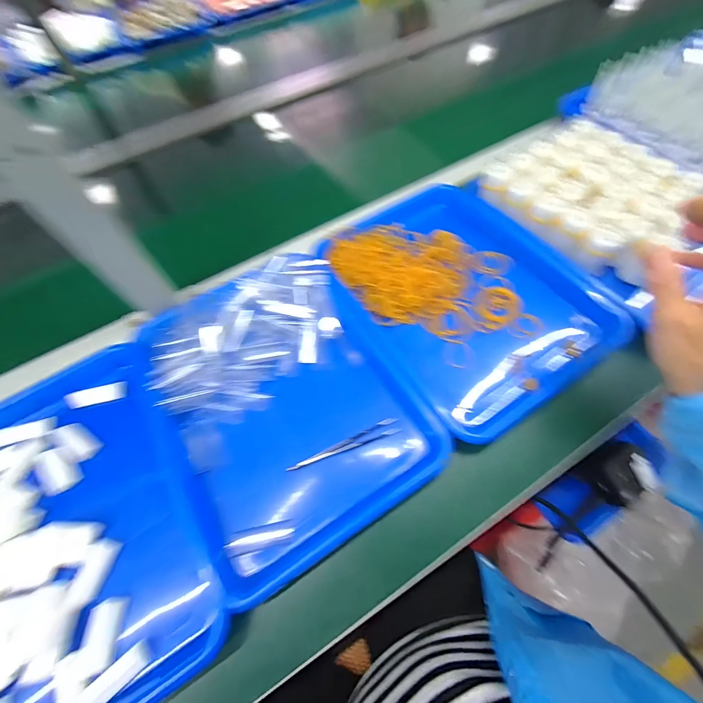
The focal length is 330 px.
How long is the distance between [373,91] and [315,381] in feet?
7.674

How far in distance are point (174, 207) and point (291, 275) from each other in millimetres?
788

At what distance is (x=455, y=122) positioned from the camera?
6.934ft

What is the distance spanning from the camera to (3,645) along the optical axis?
26.2cm

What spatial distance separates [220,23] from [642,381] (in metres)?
1.239

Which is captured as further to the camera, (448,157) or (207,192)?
(448,157)

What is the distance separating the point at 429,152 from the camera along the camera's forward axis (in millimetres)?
2272

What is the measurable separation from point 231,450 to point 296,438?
69 mm

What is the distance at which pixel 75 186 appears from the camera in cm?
31.0

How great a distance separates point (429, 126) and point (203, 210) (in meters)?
1.830

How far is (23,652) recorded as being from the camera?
263mm

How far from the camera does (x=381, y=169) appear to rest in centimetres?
235.2

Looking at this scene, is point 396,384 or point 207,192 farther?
point 207,192

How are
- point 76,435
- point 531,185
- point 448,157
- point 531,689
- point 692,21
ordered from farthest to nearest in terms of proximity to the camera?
1. point 448,157
2. point 692,21
3. point 531,185
4. point 76,435
5. point 531,689

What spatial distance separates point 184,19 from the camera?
86.8 cm

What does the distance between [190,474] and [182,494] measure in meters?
0.020

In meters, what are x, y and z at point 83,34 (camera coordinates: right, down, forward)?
(-0.673, -0.796, 0.820)

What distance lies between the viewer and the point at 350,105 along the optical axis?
2069 mm

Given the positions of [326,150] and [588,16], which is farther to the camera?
[326,150]

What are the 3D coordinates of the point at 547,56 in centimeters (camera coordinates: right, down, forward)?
(101.2, -151.9, 168.5)

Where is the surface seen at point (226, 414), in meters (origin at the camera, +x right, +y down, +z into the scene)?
(-0.136, 0.069, 0.358)

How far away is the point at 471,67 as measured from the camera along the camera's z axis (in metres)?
1.887

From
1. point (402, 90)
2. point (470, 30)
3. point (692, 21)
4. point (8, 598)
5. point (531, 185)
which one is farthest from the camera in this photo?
point (402, 90)
